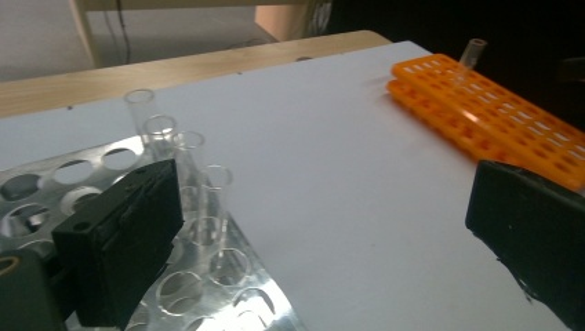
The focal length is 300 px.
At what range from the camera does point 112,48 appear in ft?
5.138

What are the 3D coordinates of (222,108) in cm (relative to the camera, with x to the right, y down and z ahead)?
(-8.1, -6.7, 34.9)

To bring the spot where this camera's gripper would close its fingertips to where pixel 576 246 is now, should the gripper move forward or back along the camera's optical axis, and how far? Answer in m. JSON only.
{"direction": "back", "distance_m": 0.047}

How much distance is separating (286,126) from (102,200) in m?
0.286

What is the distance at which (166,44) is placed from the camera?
1.781 meters

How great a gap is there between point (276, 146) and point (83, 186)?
18.9 centimetres

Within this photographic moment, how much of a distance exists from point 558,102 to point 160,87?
3.669ft

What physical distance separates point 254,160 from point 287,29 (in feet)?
6.077

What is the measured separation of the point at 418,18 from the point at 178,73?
45.22 inches

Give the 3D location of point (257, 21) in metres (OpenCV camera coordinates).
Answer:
(-0.260, -1.076, 2.223)

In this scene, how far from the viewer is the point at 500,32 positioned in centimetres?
98.8

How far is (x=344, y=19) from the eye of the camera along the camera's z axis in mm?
1412

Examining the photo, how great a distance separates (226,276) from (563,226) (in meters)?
0.124

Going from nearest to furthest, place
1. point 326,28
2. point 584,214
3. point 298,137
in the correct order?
point 584,214 → point 298,137 → point 326,28

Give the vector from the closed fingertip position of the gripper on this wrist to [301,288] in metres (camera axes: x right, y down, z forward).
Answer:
(-0.003, 0.088, 0.105)

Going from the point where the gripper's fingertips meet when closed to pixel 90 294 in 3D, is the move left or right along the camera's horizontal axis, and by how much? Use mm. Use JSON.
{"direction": "left", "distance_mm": 50}

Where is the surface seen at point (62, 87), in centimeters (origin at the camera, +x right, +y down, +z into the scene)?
(-27.5, -9.4, 35.6)

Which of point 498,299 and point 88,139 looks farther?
point 88,139

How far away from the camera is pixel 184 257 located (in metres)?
0.143

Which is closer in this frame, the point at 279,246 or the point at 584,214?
the point at 584,214

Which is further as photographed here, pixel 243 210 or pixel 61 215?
pixel 243 210

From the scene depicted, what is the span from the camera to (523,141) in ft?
1.067

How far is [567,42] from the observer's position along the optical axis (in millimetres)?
857

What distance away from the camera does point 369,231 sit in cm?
26.4

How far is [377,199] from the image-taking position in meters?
0.292

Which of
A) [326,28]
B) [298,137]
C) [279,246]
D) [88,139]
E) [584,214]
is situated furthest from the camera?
[326,28]

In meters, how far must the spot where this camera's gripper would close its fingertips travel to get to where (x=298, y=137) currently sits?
0.228
